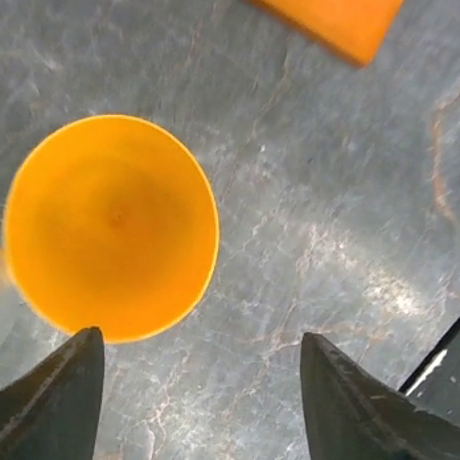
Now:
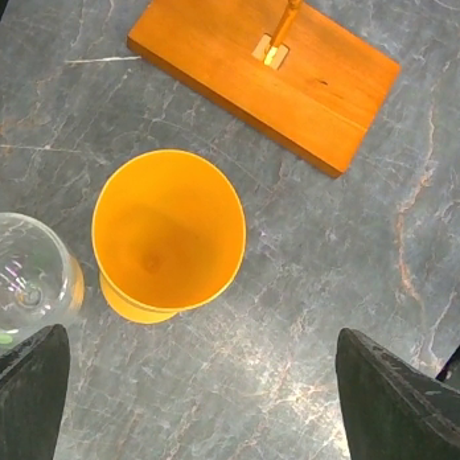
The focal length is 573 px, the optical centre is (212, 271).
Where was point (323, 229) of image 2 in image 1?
[339, 137]
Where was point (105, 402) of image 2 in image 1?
hidden
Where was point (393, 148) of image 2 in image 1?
[437, 20]
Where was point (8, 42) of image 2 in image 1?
out of view
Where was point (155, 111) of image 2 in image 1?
out of view
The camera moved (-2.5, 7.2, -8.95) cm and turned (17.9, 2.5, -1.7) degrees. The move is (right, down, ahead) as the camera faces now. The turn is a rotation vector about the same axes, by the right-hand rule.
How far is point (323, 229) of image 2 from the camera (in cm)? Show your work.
Match in image 1: (339, 137)
Lens distortion: small
Without the rotation = (339, 137) rotated by (-17.9, -2.5, 1.7) degrees = (312, 322)
Shift in y = 322 - 229 = 93 px
Pixels from centre = 322 - 271 = 51 px
Depth = (focal length · move down - pixels from centre · move ahead) / shift = (573 · 7.2 - 51 · (-8.95)) / 93 = (4125.6 - (-456.45)) / 93 = 4582.05 / 93 = 49.3 cm
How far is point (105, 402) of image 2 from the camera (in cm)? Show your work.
Match in image 1: hidden, so can't triangulate
Depth by eye ≈ 43.6 cm
